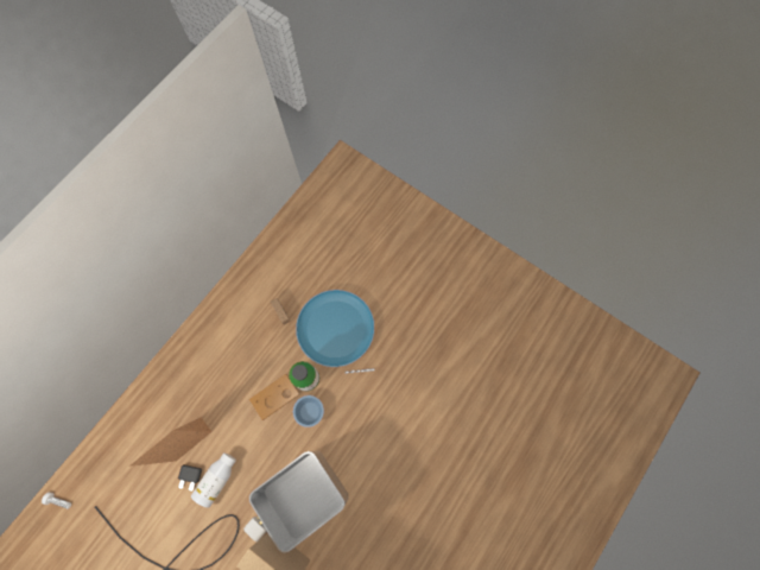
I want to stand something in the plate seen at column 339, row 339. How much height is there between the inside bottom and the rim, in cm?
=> ~1.5cm
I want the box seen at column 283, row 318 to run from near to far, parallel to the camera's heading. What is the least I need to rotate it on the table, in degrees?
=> ~30°
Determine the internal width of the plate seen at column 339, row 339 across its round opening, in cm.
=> ~17.1cm
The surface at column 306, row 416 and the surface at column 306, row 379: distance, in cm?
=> ~11.3cm
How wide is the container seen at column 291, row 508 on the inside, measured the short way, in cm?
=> ~11.9cm
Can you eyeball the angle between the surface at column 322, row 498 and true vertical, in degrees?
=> ~90°
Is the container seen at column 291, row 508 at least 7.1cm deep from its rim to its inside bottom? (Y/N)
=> Y
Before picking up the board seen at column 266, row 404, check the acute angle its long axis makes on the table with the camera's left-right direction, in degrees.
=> ~36°
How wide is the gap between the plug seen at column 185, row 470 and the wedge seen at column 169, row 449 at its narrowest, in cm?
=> ~1.6cm
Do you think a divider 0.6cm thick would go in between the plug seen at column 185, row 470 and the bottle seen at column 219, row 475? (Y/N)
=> Y
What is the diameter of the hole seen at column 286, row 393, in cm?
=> ~2.1cm
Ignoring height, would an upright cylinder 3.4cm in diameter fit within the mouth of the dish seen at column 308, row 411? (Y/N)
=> Y
